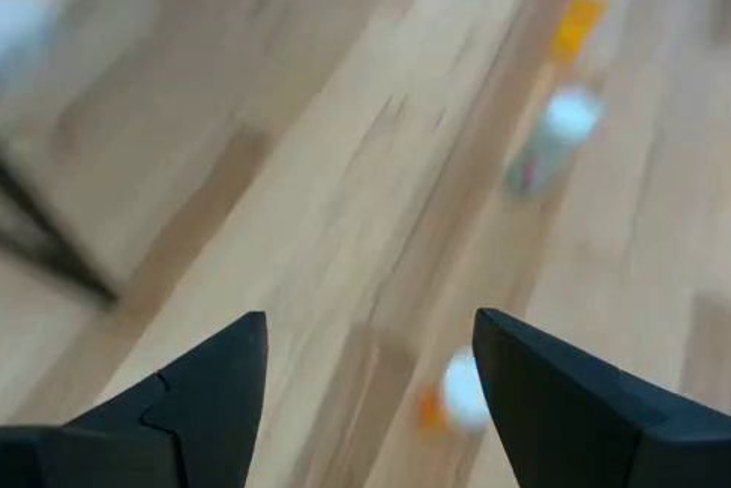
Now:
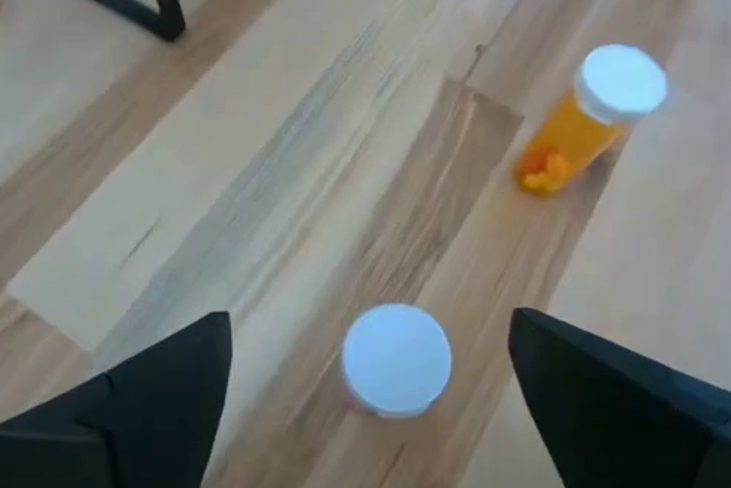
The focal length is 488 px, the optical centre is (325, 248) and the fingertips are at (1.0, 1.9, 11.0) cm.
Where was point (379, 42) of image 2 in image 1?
[292, 292]
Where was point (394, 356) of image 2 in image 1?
out of view
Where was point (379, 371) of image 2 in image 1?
out of view
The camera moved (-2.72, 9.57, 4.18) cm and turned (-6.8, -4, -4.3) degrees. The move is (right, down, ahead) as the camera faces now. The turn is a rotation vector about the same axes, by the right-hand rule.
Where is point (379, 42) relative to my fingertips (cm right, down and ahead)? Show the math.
Same point in image 1: (292, 292)
Lens distortion: small
Without the rotation = (292, 292) rotated by (6.8, 4, 4.3) degrees = (325, 233)
Disparity in y = 233 − 42 = 191 px
Pixels from centre = 233 − 248 = -15 px
Depth = (focal length × move down − pixels from centre × move ahead) ÷ disparity = (488 × 9.57 − (-15) × 4.18) ÷ 191 = (4670.16 − (-62.7)) ÷ 191 = 4732.86 ÷ 191 = 24.8 cm
Right of the camera = (x − centre x) × depth ÷ focal length = (379 − 325) × 24.8 ÷ 488 = 2.7 cm
Down from the camera = (y − centre y) × depth ÷ focal length = (42 − 248) × 24.8 ÷ 488 = -10.5 cm
Offset = (right, down, depth) − fingertips = (2.7, -10.5, 24.8) − (1.0, 1.9, 11.0) = (1.7, -12.4, 13.8) cm
Between the fingers? no
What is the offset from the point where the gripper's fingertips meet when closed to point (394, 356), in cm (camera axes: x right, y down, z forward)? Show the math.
Same point in image 1: out of view, so can't triangulate
Depth ≈ 13.7 cm
Right of the camera = (x − centre x) × depth ÷ focal length = (394 − 325) × 13.7 ÷ 488 = 1.9 cm
Down from the camera = (y − centre y) × depth ÷ focal length = (356 − 248) × 13.7 ÷ 488 = 3.0 cm
Offset = (right, down, depth) − fingertips = (1.9, 3.0, 13.7) − (1.0, 1.9, 11.0) = (0.9, 1.1, 2.7) cm
Between the fingers? no
